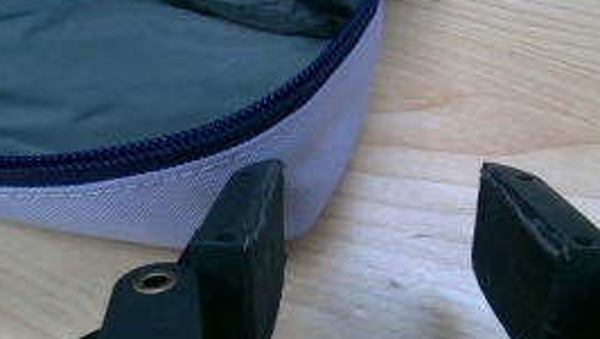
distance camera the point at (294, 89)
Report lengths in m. 0.099 metres
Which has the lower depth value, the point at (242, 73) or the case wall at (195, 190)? The case wall at (195, 190)
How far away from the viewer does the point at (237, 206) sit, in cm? 7.7 centimetres
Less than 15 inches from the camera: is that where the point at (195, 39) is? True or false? True
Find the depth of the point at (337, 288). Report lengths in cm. 12.4 centimetres
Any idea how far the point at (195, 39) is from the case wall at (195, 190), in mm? 98 millimetres
